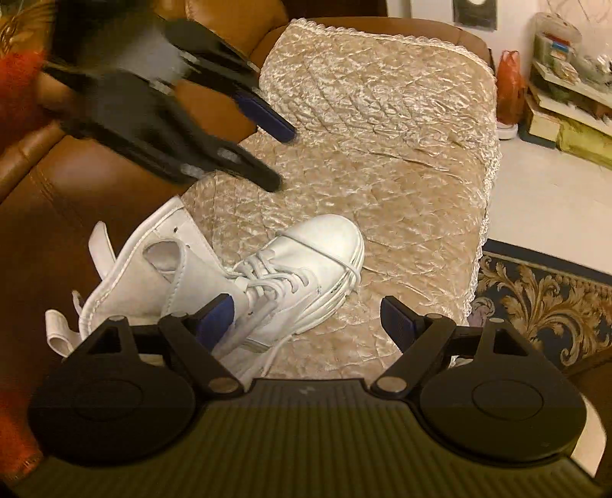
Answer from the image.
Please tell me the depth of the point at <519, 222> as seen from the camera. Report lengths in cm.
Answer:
82.9
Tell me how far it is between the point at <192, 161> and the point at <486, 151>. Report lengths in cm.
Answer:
57.7
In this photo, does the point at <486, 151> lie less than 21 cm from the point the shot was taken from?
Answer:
No.
